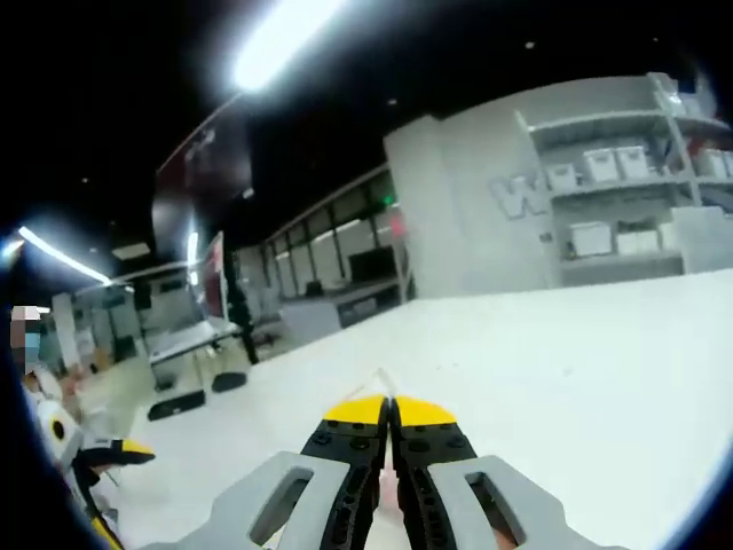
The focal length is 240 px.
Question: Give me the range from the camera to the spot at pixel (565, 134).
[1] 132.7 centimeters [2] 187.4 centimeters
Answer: 1

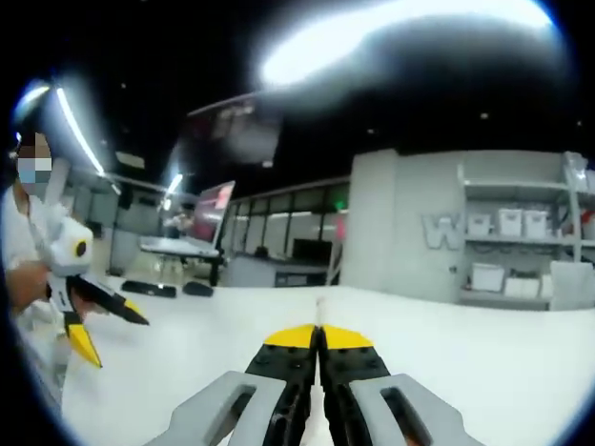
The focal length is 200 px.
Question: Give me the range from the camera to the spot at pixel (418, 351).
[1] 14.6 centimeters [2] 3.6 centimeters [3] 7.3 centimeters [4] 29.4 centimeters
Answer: 4

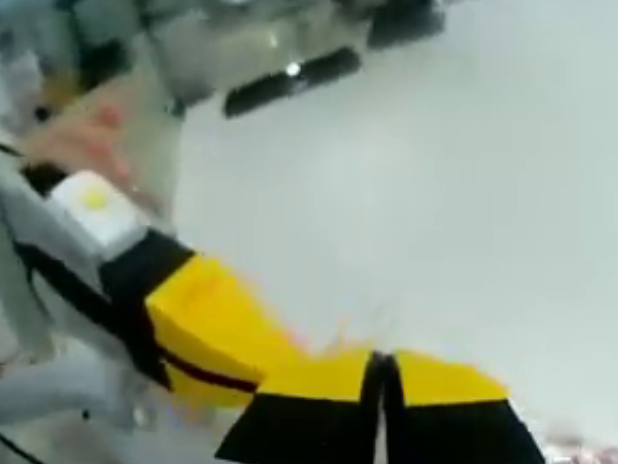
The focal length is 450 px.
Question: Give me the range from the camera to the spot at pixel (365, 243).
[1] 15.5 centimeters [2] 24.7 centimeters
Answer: 2

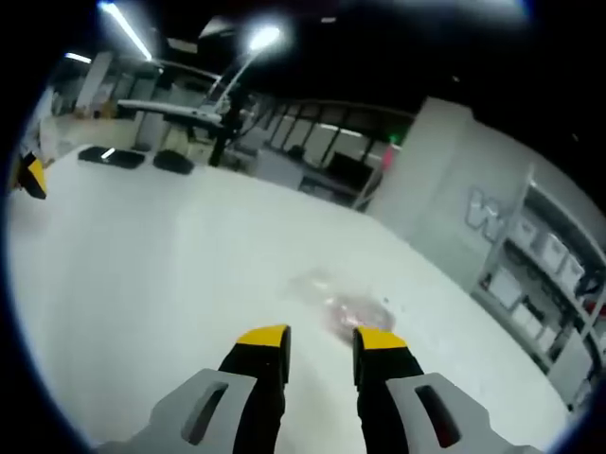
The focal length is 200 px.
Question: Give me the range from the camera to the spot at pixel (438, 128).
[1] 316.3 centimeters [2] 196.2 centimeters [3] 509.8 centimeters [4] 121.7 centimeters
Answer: 2

